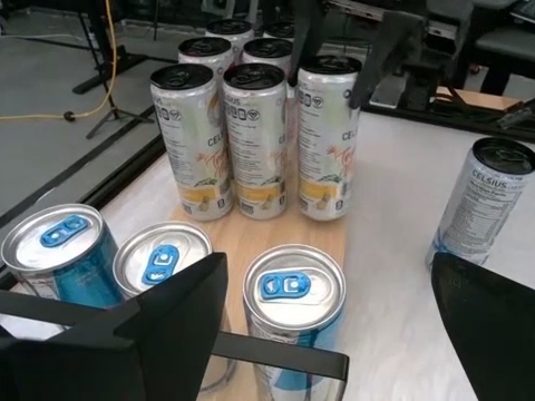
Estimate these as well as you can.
Prompt: Two claims: the white canned beverage at pixel (185,95) is to the left of the can at pixel (499,166), or the white canned beverage at pixel (185,95) is to the right of the can at pixel (499,166), from the camera's view. Which direction appears in the true claim: right or left?
Response: left

Prompt: If the robot shifts sideways to the camera's right, does it go away from or toward the can at pixel (499,166)?
Response: toward

Prompt: From the wrist camera's view, which side of the white canned beverage at pixel (185,95) faces toward the gripper: left or right?
Response: right

